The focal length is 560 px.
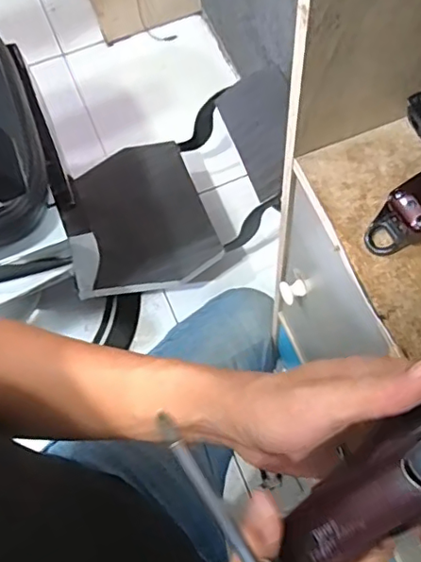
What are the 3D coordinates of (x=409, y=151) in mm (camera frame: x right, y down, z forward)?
(144, -91, 412)

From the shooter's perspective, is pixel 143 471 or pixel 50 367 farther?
pixel 143 471

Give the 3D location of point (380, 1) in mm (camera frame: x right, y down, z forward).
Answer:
(93, -150, 319)

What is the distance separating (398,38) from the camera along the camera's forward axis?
1.146 ft

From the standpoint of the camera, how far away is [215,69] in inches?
65.57

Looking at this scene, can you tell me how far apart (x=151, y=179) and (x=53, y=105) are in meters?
0.48

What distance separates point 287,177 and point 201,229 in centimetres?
82.2

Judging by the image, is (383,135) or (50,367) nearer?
(50,367)

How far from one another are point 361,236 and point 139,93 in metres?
1.37

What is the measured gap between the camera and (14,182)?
0.59 metres

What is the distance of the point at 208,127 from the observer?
1.31m

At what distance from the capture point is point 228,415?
30.3 centimetres

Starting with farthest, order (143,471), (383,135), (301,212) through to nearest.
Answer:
1. (143,471)
2. (301,212)
3. (383,135)

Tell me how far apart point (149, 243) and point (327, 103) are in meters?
0.92

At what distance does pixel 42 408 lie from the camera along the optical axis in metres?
0.38

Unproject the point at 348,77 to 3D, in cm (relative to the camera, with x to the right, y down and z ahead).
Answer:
(8.8, -12.6, 36.6)

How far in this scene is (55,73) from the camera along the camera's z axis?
5.353 feet

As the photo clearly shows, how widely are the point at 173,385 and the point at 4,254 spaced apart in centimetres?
57.8

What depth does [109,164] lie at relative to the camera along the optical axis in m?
1.32

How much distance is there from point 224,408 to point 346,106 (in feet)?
0.73

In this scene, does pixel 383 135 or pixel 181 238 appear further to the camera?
pixel 181 238

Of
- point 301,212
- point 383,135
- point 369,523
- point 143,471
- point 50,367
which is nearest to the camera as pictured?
point 369,523

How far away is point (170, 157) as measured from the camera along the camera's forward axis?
51.02 inches
